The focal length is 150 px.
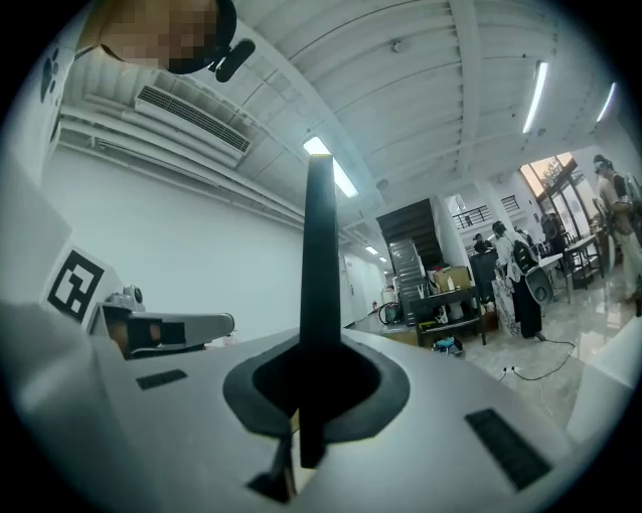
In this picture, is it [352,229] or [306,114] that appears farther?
[352,229]

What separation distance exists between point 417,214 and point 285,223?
2.929 metres

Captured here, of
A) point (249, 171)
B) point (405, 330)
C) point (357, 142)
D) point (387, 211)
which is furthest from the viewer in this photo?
point (387, 211)

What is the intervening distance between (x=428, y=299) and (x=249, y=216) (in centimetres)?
280.7

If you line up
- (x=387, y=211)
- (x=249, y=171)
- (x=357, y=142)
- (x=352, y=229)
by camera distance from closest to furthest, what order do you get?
(x=357, y=142) < (x=249, y=171) < (x=387, y=211) < (x=352, y=229)

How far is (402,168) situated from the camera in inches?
72.48

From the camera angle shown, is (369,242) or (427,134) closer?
(427,134)

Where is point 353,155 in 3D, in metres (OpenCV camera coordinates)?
(0.405, -1.246, 1.648)

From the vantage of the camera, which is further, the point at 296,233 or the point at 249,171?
the point at 296,233

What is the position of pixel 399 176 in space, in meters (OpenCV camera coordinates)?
(1.367, -1.381, 2.278)

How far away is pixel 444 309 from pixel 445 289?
0.346m

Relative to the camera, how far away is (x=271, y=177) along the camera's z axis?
2001 millimetres

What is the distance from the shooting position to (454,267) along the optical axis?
8.092 ft

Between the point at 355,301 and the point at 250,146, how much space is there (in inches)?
170.13

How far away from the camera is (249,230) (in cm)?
200.9

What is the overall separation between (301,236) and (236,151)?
1.942 metres

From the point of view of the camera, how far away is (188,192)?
1386 millimetres

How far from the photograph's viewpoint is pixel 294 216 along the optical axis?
246.4cm

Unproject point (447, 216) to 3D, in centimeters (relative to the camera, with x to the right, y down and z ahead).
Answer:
(241.3, -75.6, 237.0)

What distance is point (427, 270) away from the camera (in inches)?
128.61

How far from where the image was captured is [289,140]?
1.491 m

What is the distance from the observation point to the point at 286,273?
2370 millimetres

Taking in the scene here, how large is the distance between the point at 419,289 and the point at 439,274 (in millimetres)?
570
